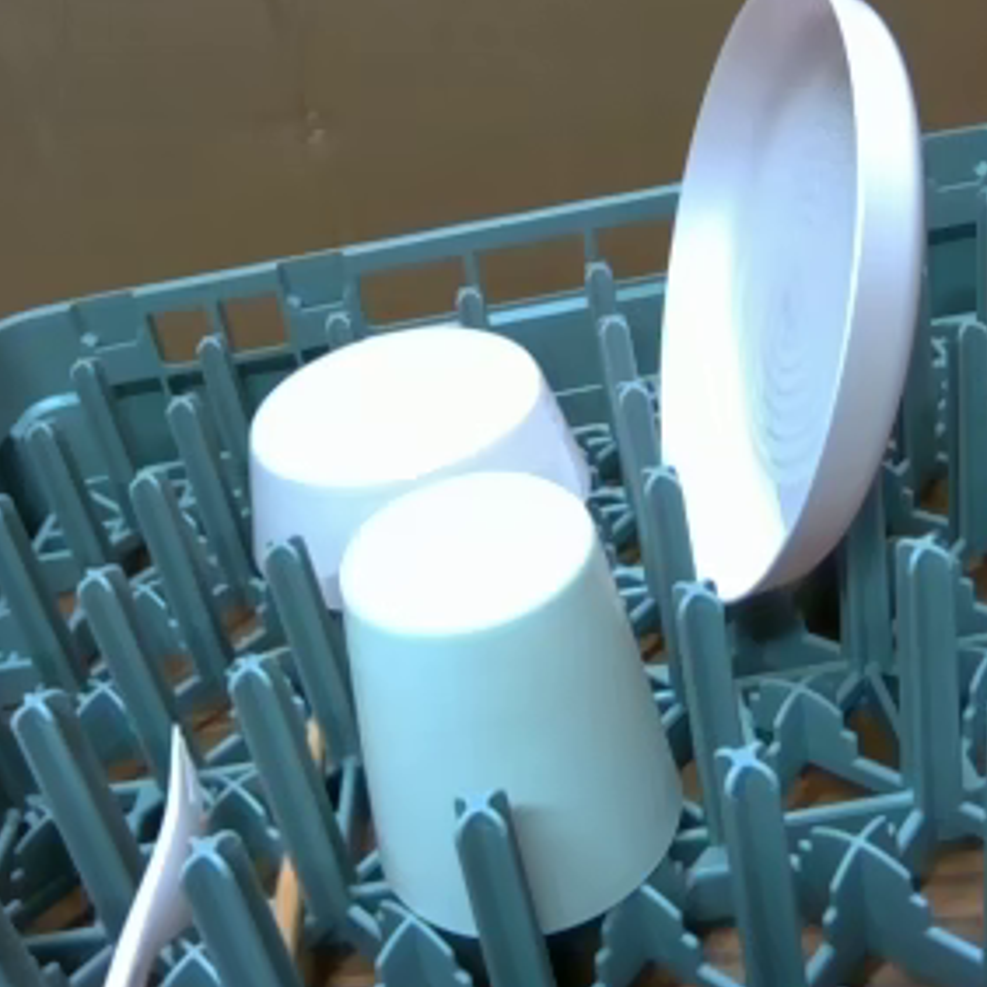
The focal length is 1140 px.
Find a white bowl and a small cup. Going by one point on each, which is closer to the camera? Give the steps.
White bowl: at (796, 253), depth ≈ 35.4 cm
Small cup: at (495, 645), depth ≈ 22.7 cm
Comparison: 22.7 < 35.4
Closer: small cup
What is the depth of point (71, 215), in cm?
61.8
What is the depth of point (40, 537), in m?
0.475
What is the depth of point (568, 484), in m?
0.369
